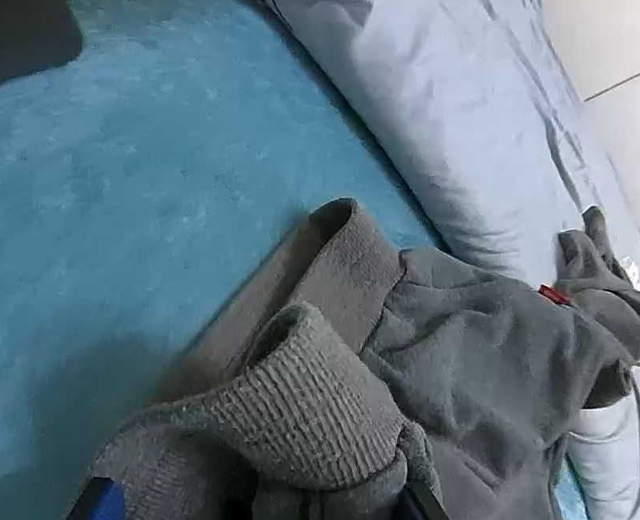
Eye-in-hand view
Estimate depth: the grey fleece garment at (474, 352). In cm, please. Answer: 24.2
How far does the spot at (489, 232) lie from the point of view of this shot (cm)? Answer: 31.9
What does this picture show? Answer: A grey fleece garment with ribbed bands lies on a blue surface next to pale, pillow-like fabric.
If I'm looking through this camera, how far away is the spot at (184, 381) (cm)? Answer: 17.1
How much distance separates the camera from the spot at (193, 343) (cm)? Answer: 18.1
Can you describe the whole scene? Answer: A crumpled grey garment with ribbed bands and a small red tag lies across a blue surface. Pale, puffy fabric like a pillow runs along the right side, with a light-coloured tiled surface beyond it. A dark object shows in the top left corner, and dark and blue parts that look like the gripper are at the bottom edge.
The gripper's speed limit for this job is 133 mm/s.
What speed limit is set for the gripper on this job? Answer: The gripper's speed limit is 133 mm/s.
